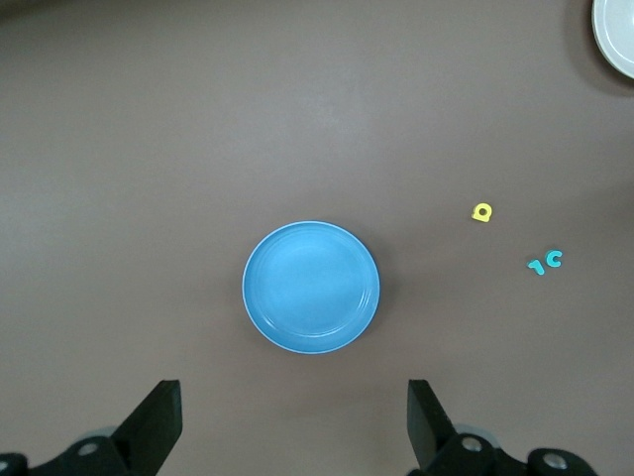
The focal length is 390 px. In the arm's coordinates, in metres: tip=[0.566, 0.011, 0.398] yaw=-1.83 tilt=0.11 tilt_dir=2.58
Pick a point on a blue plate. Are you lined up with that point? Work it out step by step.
Blue plate: pixel (311, 275)
Spot straight below the gripper: (322, 232)
Error right in the picture ≈ -0.017 m
Error up in the picture ≈ -0.065 m
Picture right, in the arm's axes = (cos(yaw), sin(yaw)) = (cos(-1.83), sin(-1.83)) = (-0.256, -0.967)
Picture up, in the arm's axes = (-sin(yaw), cos(yaw)) = (0.967, -0.256)
Move = error right * picture right + error up * picture up = -0.017 * (-0.256, -0.967) + (-0.065) * (0.967, -0.256) = (-0.059, 0.033) m
Goal = tip + move = (0.566, 0.011) + (-0.059, 0.033) = (0.507, 0.044) m
Distance to move = sqrt((-0.059)^2 + 0.033^2) = 0.068 m
Lined up (within 0.02 m)? 0.068 >= 0.02, so no
